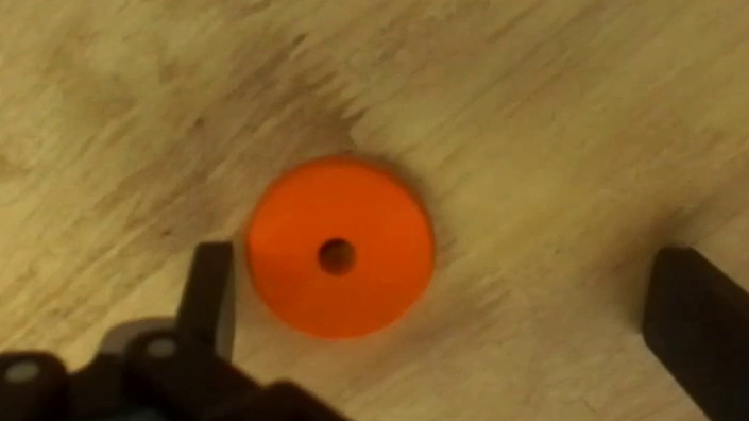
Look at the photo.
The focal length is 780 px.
> Estimate how far from the lens the orange disk is.
154 millimeters.
> In the real world, how wide is the orange disk?
37 millimeters.
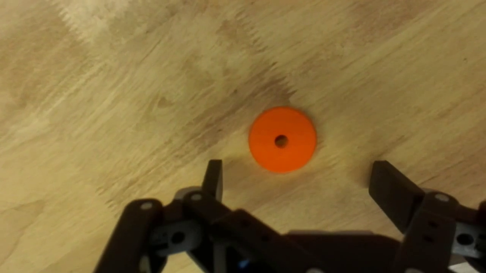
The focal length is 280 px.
> Estimate how far from the lens the orange disk is.
158 millimeters.
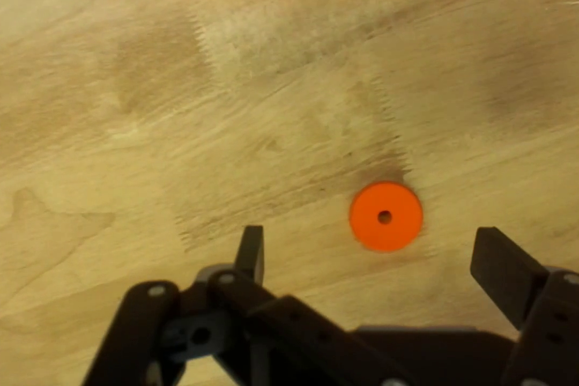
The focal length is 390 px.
> Estimate how far from the lens the orange disk is.
210 millimeters.
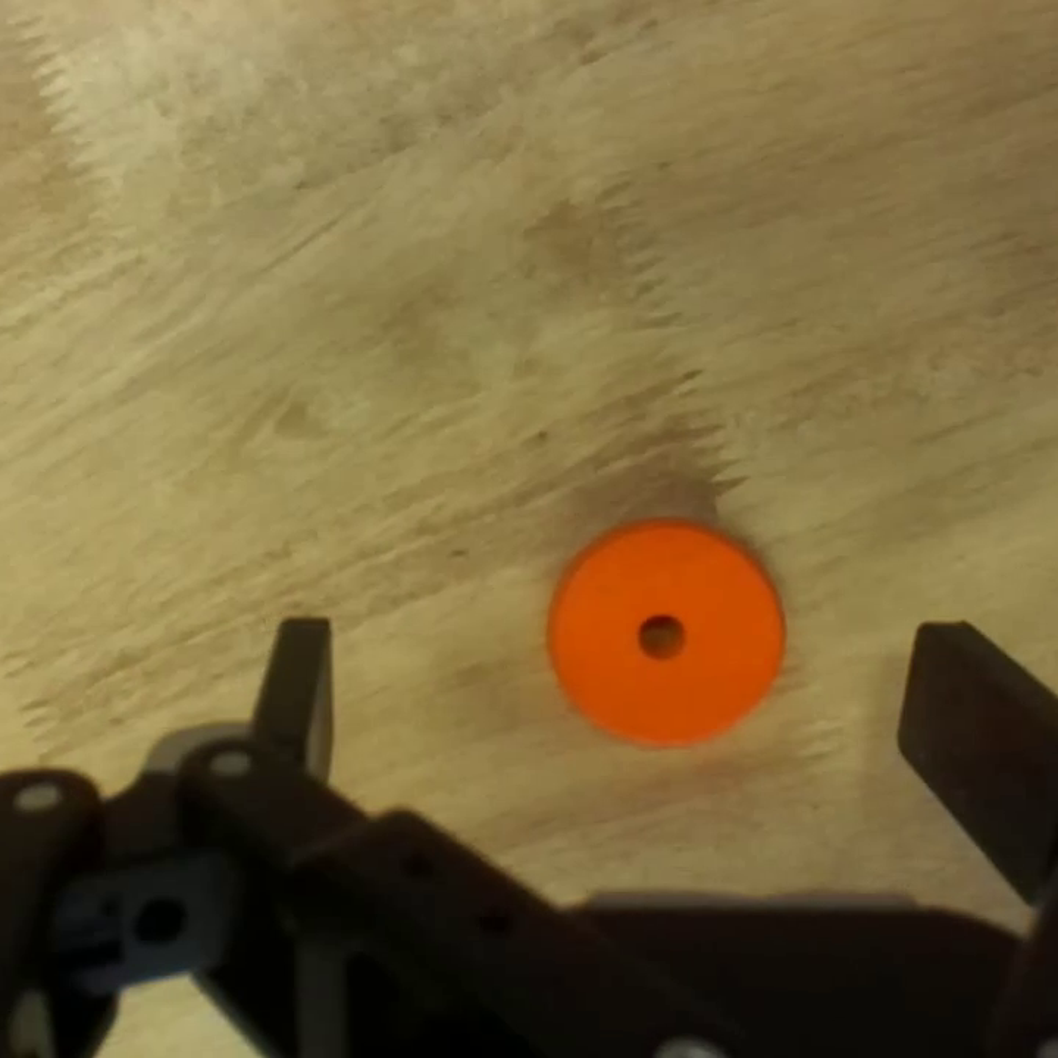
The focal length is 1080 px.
> Estimate how far from the lens the orange disk is.
174 millimeters.
